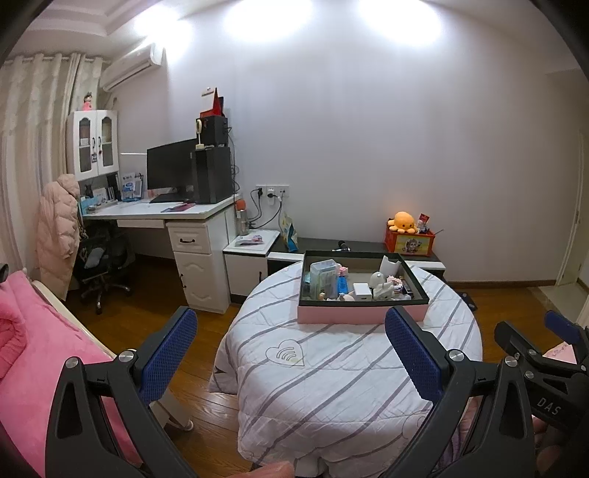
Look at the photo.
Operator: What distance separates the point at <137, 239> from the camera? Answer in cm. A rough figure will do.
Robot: It's 213 cm away.
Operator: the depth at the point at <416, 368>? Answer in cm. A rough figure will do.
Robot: Close to 7 cm.
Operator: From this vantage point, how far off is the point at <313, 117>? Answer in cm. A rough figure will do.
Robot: Estimated at 140 cm.
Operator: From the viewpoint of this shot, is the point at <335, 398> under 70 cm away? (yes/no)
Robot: Yes
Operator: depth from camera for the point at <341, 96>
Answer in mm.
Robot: About 1307 mm from the camera.
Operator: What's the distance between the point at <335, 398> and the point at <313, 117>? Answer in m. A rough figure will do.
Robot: Looks like 1.57 m.
